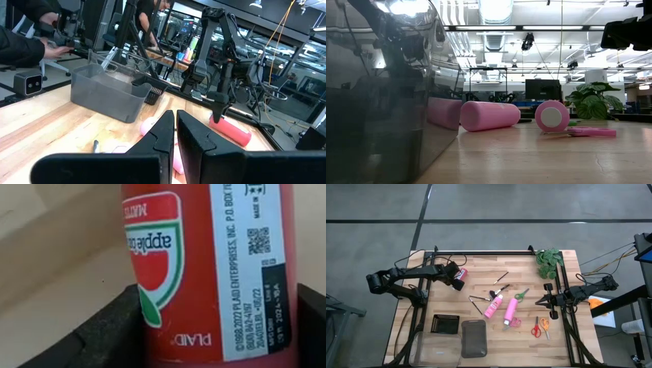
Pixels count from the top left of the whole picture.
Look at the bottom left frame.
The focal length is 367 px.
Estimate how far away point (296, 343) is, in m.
0.087
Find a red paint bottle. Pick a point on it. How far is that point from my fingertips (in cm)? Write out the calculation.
Where the fingertips would meet: pixel (213, 300), depth ≈ 11.0 cm
Red paint bottle: pixel (204, 199), depth ≈ 8.0 cm
Forward = object depth - fingertip depth = 8.0 - 11.0 = -3.0 cm
Right of the fingertips ≈ -0.5 cm
Down from the fingertips ≈ -2.7 cm
Distance = √(forward² + right² + down²) = √((-3.0)² + (-0.5)² + (-2.7)²) = 4.1 cm
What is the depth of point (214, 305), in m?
0.081
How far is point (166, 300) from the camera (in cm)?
8.4
